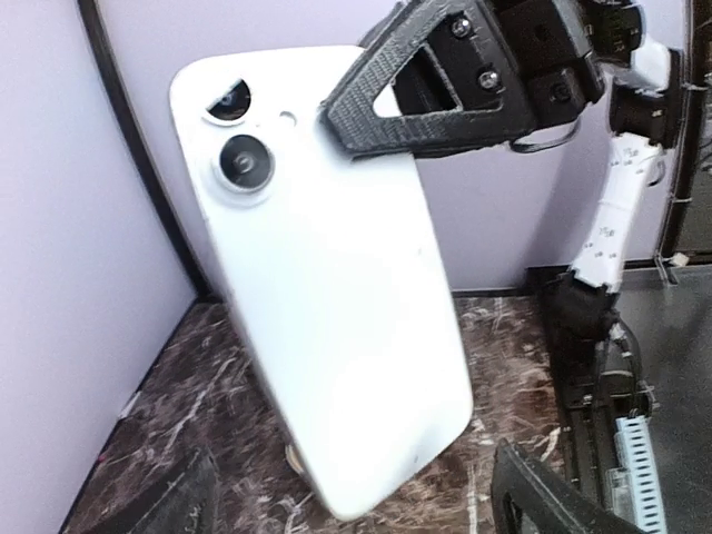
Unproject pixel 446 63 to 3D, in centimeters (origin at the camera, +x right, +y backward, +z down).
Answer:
(3.6, -12.0, -7.3)

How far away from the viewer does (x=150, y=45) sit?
0.552 meters

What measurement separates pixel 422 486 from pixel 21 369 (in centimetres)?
59.8

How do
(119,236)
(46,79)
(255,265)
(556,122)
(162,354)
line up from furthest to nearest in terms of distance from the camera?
(162,354)
(119,236)
(46,79)
(556,122)
(255,265)

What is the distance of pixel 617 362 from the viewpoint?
45.5cm

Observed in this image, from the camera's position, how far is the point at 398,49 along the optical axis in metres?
0.104

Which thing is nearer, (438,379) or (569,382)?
(438,379)

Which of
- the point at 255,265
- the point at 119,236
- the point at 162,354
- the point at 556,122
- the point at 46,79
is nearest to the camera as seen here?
the point at 255,265

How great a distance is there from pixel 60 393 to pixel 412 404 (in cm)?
63.3

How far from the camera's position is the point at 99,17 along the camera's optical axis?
51.5cm

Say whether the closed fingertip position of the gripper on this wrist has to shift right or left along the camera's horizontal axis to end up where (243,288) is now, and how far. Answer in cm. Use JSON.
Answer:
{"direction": "left", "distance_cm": 2.8}

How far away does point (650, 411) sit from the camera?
38.3 centimetres

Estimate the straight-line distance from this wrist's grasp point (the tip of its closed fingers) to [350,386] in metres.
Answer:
0.025

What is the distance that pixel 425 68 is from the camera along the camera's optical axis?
0.125 meters

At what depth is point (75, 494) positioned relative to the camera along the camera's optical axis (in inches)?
17.93

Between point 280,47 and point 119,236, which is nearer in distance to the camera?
point 280,47

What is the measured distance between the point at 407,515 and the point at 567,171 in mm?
573

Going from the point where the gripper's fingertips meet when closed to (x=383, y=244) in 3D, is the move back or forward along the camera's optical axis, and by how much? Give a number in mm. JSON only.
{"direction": "forward", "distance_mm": 20}

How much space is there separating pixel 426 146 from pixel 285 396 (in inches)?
3.38

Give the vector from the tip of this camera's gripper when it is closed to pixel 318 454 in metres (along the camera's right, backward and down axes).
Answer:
(-0.011, -0.012, 0.001)

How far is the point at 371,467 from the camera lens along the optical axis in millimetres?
113

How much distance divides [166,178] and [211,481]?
767mm

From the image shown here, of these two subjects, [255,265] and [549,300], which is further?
[549,300]

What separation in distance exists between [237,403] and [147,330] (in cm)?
28.1

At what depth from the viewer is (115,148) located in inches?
24.90

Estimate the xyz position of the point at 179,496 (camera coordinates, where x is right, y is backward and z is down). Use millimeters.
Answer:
(-37, -69, 51)

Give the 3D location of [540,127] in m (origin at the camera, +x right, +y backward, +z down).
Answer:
(0.073, -0.125, -0.053)
